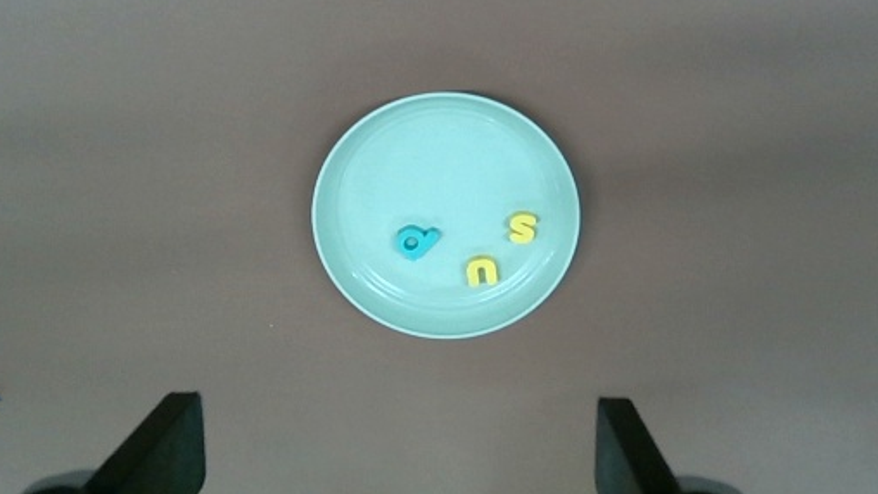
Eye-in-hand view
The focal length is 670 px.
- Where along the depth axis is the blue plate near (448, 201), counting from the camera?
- 51.3 centimetres
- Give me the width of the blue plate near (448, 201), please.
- 19.7 centimetres
